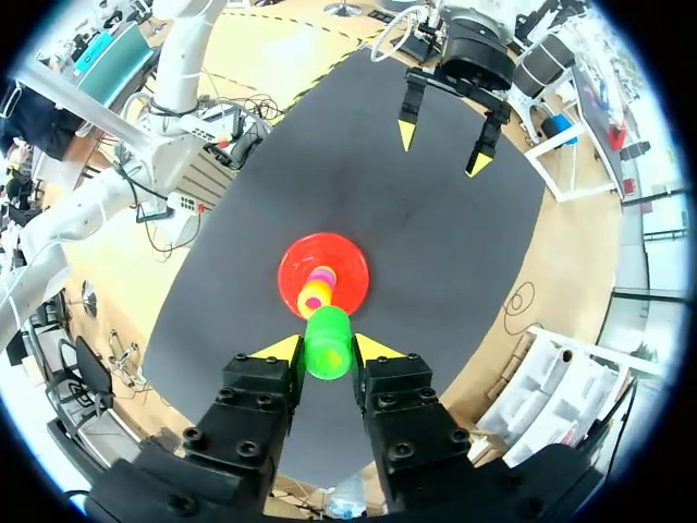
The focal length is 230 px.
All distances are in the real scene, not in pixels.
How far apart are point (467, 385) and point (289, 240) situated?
5.013 feet

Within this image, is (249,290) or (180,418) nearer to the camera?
(249,290)

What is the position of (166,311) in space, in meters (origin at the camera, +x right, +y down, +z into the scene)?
(-0.422, 0.140, 0.447)

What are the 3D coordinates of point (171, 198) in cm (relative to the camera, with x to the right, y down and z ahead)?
(-44.3, -15.1, 49.3)

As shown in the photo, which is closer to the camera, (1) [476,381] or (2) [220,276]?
(2) [220,276]

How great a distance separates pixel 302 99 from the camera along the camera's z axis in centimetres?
44.4

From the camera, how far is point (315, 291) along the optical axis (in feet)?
0.633

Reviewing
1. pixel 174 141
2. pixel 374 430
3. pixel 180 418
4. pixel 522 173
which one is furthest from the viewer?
pixel 180 418

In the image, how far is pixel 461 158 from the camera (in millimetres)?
436

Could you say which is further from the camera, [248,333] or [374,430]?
[248,333]

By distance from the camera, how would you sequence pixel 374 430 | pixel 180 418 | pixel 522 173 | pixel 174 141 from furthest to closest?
pixel 180 418 → pixel 522 173 → pixel 174 141 → pixel 374 430

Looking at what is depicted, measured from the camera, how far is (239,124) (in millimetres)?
830

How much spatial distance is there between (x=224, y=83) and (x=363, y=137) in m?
1.524

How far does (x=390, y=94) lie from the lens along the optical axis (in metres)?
0.439

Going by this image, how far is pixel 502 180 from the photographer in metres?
0.432

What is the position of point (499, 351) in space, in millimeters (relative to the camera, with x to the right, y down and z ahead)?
(1112, 659, 1176)

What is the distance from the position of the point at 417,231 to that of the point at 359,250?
12.3 cm

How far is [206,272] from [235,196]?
0.582ft

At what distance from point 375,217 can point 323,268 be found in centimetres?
14.3

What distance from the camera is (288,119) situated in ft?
1.456

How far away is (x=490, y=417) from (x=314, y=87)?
6.903ft

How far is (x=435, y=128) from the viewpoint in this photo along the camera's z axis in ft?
1.433

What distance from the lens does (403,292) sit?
0.441 m
